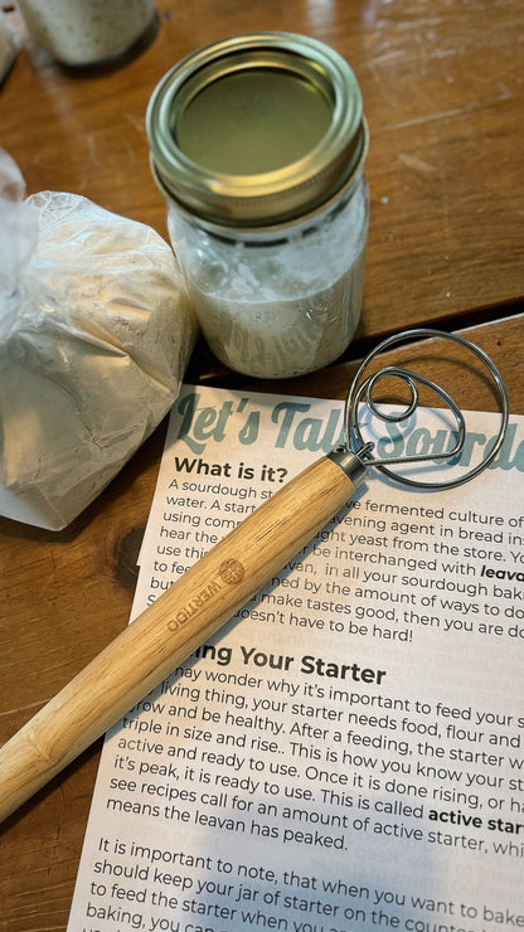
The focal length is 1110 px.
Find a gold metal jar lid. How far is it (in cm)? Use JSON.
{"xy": [256, 129], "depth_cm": 46.4}
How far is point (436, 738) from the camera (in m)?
0.507
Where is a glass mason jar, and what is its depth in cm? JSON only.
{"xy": [266, 197], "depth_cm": 43.8}
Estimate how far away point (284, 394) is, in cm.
57.0
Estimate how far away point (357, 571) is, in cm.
53.6
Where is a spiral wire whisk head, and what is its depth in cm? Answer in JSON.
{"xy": [410, 408], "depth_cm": 55.4}
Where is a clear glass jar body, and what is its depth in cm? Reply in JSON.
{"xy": [276, 286], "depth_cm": 49.4}
